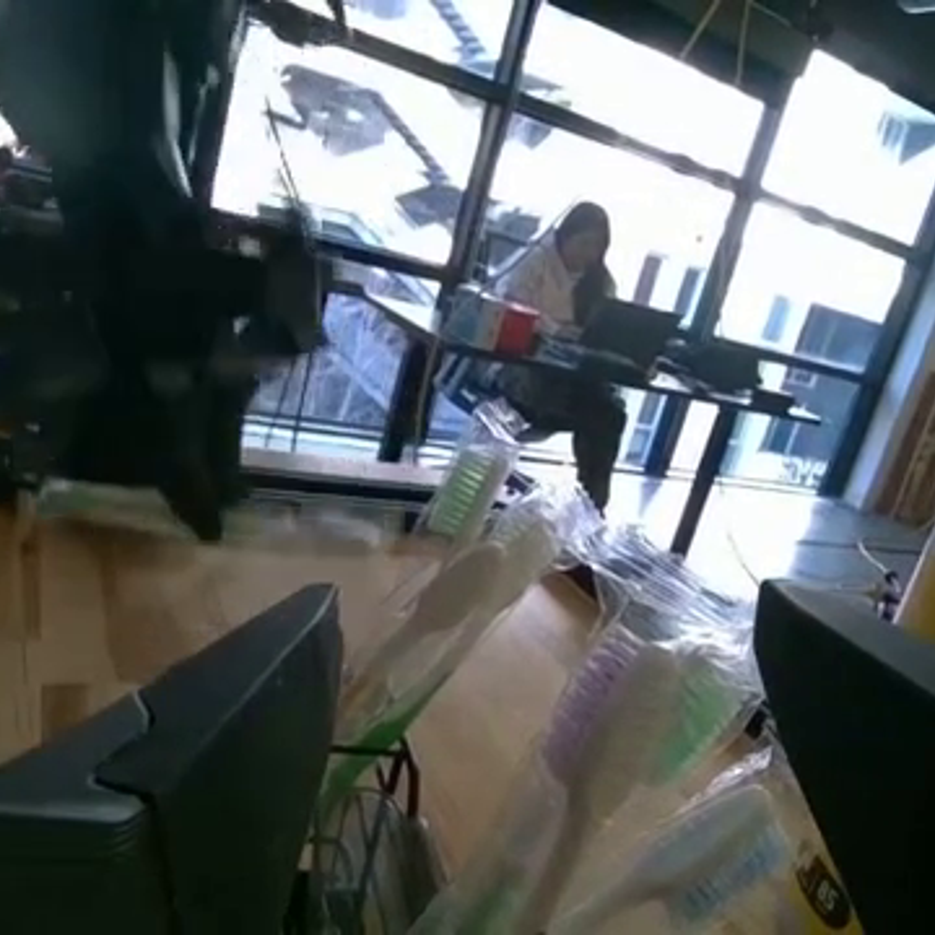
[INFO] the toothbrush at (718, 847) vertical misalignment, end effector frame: down 7.4 cm
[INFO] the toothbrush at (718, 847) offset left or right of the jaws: right 3.6 cm
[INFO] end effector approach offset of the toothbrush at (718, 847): 3.3 cm
